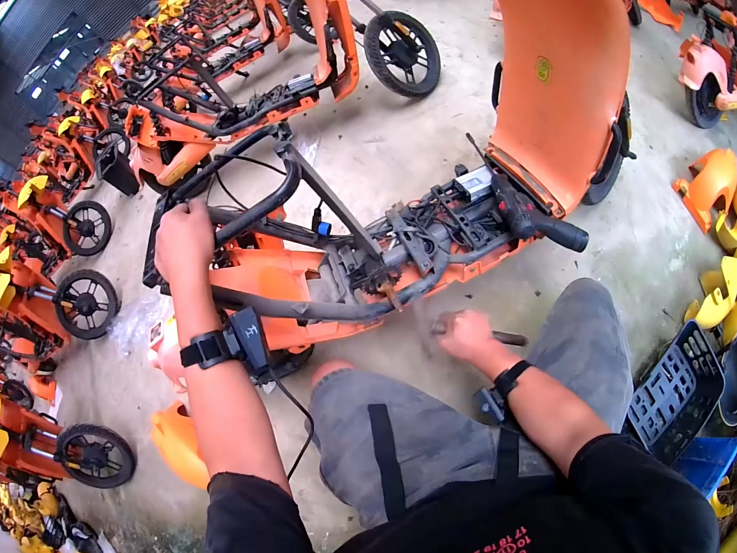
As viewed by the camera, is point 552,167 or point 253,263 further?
point 253,263

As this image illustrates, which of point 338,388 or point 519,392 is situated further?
point 338,388

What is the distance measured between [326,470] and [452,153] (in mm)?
972

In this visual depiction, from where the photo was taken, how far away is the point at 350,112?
1.197 m

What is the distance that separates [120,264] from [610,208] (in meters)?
2.123

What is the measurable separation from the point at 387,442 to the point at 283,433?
0.429 meters

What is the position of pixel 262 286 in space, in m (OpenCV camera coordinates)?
(-0.210, 0.019, 0.604)

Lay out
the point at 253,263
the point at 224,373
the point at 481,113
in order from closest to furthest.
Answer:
the point at 224,373
the point at 253,263
the point at 481,113

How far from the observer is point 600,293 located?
18.94 inches

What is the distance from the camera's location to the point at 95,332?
3.814 feet

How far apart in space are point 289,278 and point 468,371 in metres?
0.515

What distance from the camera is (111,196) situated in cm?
183.5

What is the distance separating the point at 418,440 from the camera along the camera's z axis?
18.97 inches

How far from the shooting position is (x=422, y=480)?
409 mm

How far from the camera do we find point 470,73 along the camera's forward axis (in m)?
1.088

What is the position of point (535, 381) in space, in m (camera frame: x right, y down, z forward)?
(0.257, 0.156, 0.417)

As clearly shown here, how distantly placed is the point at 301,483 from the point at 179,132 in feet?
4.425

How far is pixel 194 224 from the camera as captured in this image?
32.2 centimetres

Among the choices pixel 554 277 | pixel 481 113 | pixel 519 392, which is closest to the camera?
pixel 519 392

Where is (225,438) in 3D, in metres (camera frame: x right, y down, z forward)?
(-0.138, 0.161, 0.262)

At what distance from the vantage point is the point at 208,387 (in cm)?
27.7

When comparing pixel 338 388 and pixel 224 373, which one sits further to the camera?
pixel 338 388

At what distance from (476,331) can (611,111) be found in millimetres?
466
